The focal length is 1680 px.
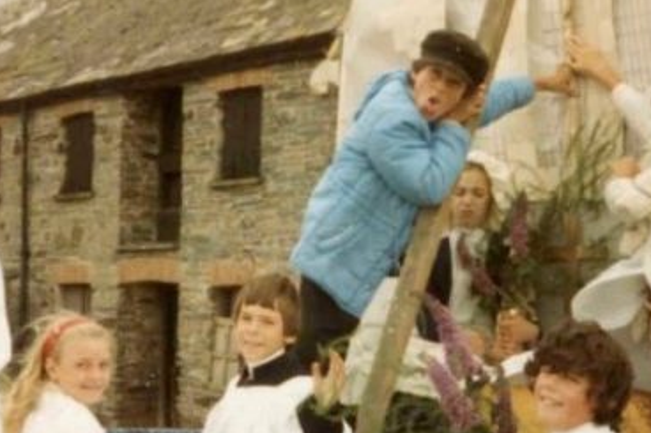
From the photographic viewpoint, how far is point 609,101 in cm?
522

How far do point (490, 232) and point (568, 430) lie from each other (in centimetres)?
136

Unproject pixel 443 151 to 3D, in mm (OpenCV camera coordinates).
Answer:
(308, -171, 4398)

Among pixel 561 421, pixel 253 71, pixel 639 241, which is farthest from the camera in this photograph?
pixel 253 71

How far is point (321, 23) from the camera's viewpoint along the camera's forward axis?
1544 centimetres

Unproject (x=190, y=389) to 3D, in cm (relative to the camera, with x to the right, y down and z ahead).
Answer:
(-138, 177, 1705)

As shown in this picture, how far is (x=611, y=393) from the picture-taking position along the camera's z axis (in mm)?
3968

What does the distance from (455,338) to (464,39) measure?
0.79m

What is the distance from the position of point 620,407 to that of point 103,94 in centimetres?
1533

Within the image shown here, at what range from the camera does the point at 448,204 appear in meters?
4.37

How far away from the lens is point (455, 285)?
5.18m

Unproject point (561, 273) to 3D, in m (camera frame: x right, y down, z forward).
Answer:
(0.73, 0.17, 5.19)

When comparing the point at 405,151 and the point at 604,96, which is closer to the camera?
the point at 405,151

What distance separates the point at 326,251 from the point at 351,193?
0.17 m

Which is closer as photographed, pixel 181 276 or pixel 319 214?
pixel 319 214

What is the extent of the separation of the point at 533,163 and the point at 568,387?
1643mm

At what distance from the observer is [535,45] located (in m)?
5.55

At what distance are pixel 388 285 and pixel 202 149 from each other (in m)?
13.3

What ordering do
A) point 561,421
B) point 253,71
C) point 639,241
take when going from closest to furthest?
point 561,421
point 639,241
point 253,71

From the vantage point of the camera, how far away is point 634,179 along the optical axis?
474cm

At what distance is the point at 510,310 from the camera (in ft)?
16.6

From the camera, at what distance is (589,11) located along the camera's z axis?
210 inches

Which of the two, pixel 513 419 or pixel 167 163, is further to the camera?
pixel 167 163
